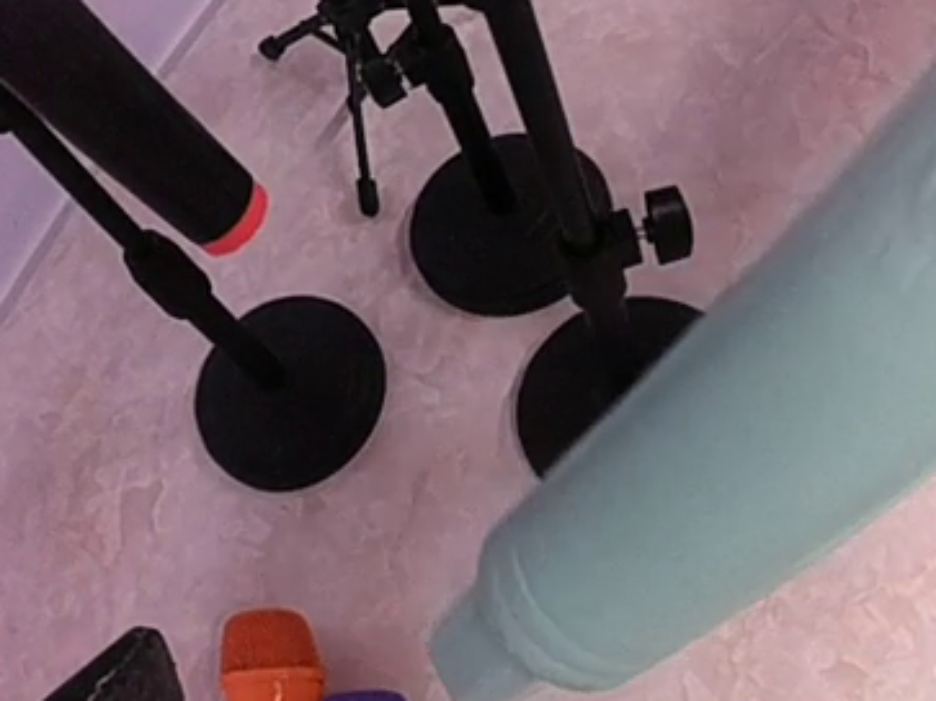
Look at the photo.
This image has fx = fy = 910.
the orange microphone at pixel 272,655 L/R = left
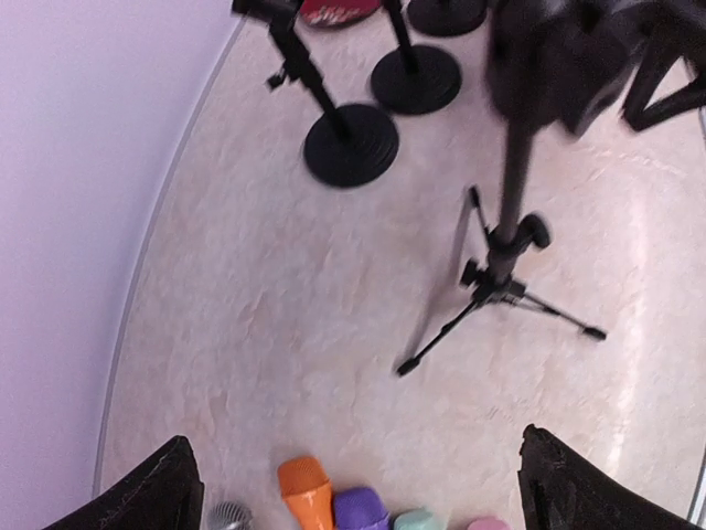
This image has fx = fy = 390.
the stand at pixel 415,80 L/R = right
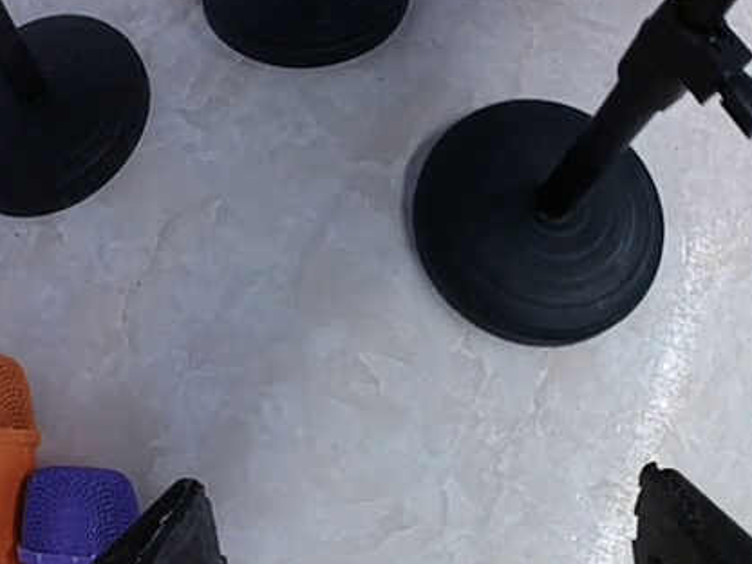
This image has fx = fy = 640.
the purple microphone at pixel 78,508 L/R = left
